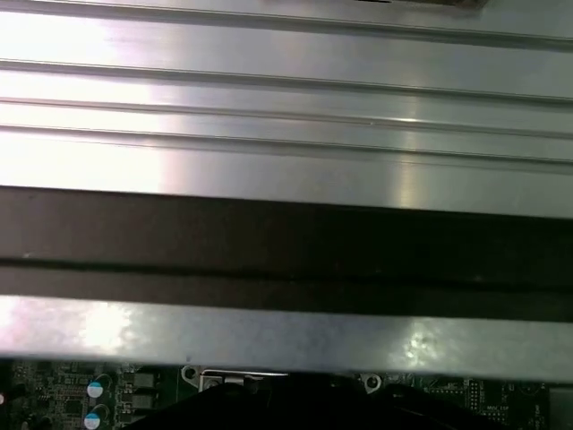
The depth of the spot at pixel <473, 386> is 7.3 in.
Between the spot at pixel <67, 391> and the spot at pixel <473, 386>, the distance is 8.3 in.
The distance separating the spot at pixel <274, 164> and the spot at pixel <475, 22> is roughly 6.1 in.
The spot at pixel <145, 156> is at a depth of 8.5 in.
